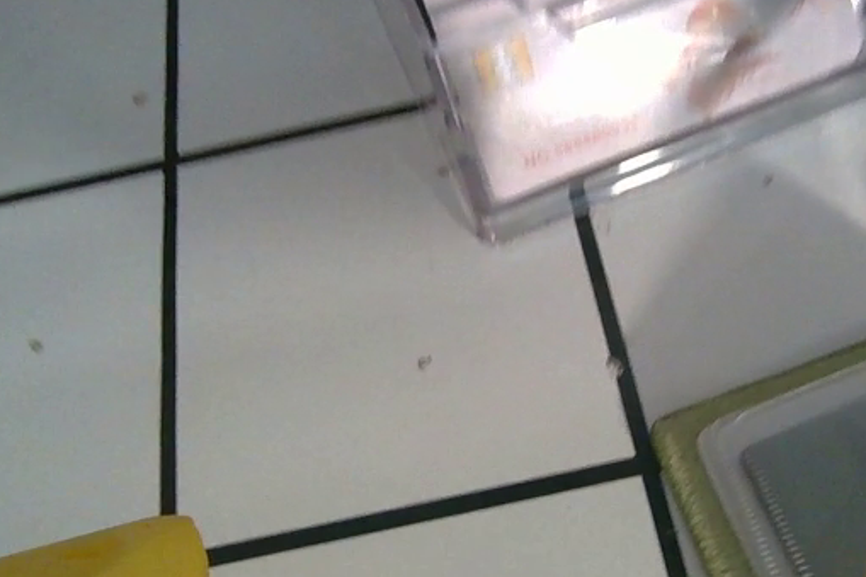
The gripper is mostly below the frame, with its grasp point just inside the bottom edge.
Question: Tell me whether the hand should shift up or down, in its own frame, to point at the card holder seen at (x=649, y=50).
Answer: For pointing at the card holder seen at (x=649, y=50), the required vertical shift in the end effector's frame is up.

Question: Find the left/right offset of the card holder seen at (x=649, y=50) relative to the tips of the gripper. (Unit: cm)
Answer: Roughly 2.4 cm right for the card holder seen at (x=649, y=50).

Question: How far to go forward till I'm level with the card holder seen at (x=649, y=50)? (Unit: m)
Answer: The card holder seen at (x=649, y=50): 0.082 m.

